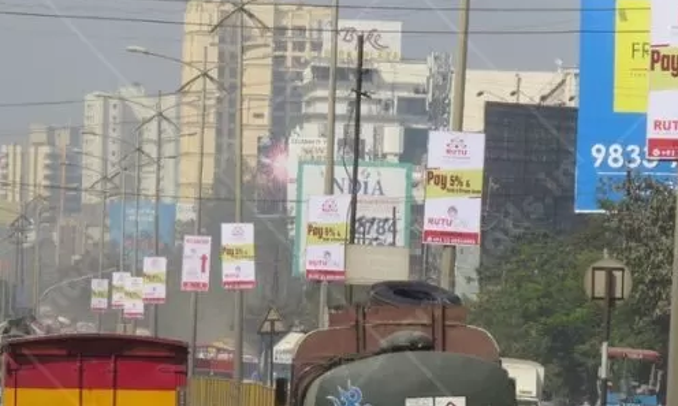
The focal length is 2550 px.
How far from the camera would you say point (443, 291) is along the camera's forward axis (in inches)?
1192

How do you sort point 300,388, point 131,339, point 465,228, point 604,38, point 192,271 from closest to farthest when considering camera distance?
1. point 131,339
2. point 300,388
3. point 465,228
4. point 604,38
5. point 192,271

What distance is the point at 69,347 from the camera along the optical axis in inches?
835

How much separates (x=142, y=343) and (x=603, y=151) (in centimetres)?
3977

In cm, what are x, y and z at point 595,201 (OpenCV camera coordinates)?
(638, -3, 6331)

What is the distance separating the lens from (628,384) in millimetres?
76199

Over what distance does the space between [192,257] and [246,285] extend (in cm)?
970

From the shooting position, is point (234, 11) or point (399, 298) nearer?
point (399, 298)

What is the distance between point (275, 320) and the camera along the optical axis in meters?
58.5

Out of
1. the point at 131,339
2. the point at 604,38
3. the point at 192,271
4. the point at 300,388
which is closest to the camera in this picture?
the point at 131,339

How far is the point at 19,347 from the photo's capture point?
21.0 metres

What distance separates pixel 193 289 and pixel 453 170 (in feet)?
108

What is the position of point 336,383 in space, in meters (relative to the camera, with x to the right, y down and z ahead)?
(-0.02, 1.70, 24.04)

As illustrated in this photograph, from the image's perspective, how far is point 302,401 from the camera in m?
25.8

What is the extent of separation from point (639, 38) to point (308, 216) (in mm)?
11079

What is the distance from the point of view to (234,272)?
60352mm

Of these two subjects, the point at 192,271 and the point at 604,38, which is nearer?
the point at 604,38

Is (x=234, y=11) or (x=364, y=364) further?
(x=234, y=11)

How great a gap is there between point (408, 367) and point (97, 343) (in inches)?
143

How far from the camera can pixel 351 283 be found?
4952 centimetres

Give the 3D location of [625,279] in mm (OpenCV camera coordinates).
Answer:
(3857, 1030, 34231)

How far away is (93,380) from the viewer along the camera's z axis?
2129 cm

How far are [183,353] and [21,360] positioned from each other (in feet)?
4.42
